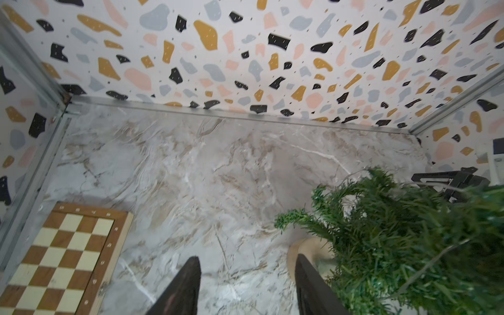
<question>Would the gripper still be short of the wooden chessboard at pixel (62,276) after advancing 30 centimetres in the direction it points?</question>
<answer>No.</answer>
<question>am i left of the wooden chessboard at pixel (62,276)</question>
<answer>No.</answer>
<question>Measure how far the wooden chessboard at pixel (62,276) sits above or below the gripper's centerline in the wrist view. (Unit: cm) Round it. Write numbers in words.</question>
<answer>Eighteen centimetres down.</answer>
